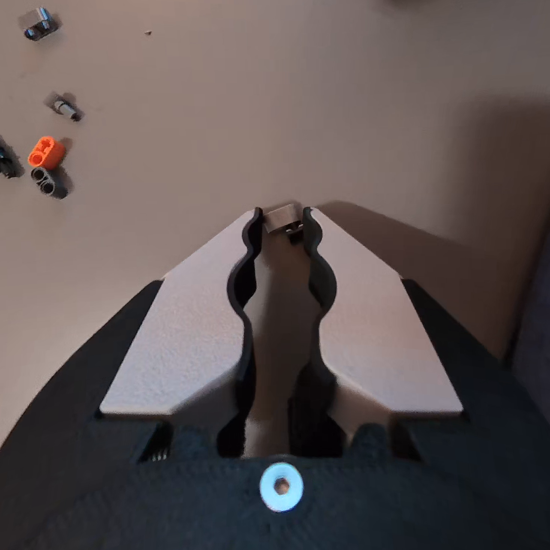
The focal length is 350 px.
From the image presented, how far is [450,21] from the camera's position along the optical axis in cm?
14.9

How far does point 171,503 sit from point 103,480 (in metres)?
0.014

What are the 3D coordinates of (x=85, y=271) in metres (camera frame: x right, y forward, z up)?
(-0.086, 0.160, 0.003)

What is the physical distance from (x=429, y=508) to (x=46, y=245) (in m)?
0.176

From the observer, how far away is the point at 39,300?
0.162 meters

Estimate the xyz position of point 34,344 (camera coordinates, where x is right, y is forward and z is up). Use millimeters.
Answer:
(-108, 161, -30)

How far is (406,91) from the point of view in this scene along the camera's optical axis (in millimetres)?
150

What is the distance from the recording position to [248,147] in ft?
0.510

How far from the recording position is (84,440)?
0.203 feet

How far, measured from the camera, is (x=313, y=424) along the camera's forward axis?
0.150m

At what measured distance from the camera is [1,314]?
16.3 cm

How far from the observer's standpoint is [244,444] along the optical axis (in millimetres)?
152

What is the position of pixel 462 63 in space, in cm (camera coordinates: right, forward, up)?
(8.6, 14.8, 9.8)

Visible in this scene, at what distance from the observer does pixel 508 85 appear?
0.479 ft
